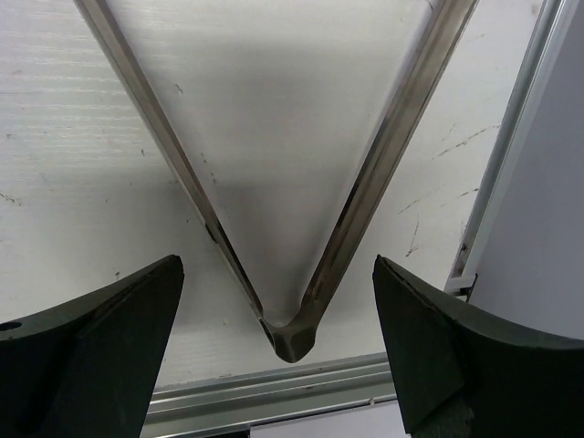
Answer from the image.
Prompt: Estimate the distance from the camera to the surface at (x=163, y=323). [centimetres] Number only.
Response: 12.8

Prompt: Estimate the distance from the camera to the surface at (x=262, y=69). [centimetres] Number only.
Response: 13.1

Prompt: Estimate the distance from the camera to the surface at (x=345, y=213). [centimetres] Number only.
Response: 17.0

